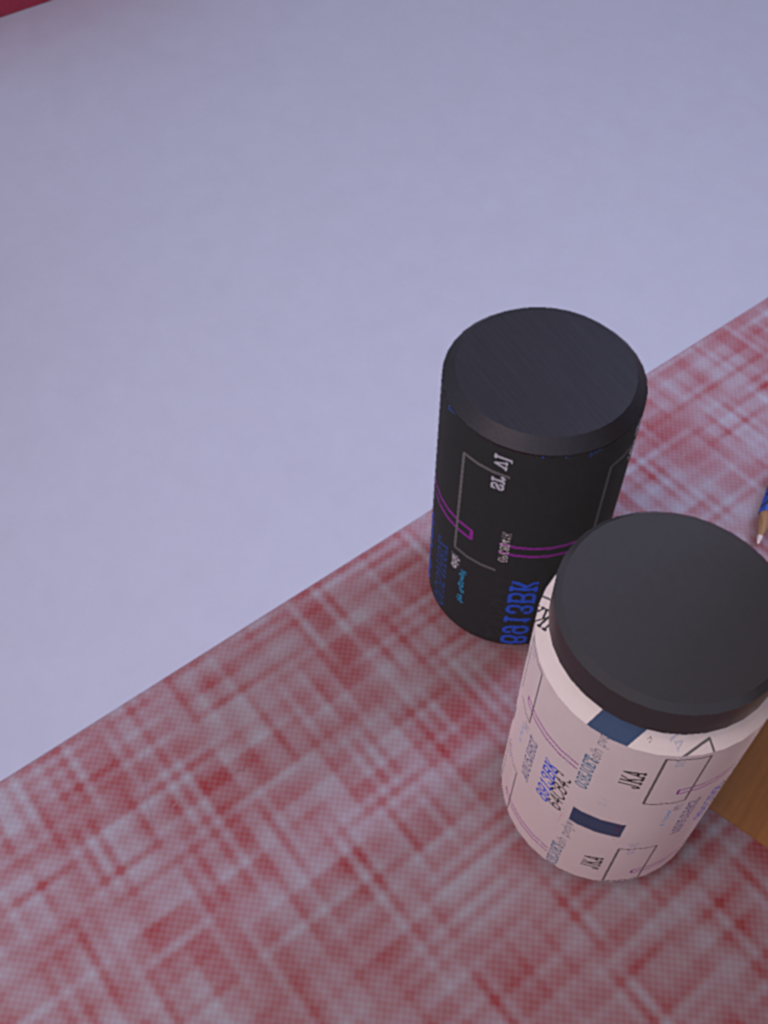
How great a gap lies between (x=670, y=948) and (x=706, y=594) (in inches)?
5.48

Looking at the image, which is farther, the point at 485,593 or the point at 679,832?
the point at 485,593

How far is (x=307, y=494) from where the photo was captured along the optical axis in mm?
1654

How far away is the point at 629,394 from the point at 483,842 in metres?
0.162

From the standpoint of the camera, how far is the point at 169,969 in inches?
13.24

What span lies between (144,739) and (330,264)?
1703mm

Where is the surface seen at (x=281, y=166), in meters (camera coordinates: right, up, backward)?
(-0.216, 0.727, -2.183)

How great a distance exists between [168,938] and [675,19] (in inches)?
106.70

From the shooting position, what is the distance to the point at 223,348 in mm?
1853

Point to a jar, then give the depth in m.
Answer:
(637,692), 0.256 m

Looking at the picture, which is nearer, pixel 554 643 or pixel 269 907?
pixel 554 643

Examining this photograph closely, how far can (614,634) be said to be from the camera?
10.47 inches

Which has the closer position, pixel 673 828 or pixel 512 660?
pixel 673 828

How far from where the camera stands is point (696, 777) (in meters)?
0.281

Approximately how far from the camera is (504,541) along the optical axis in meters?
0.352

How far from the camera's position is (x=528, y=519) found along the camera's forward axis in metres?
0.340

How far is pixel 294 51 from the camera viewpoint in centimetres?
245.9

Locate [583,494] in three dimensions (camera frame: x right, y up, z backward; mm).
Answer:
(64, 6, -333)
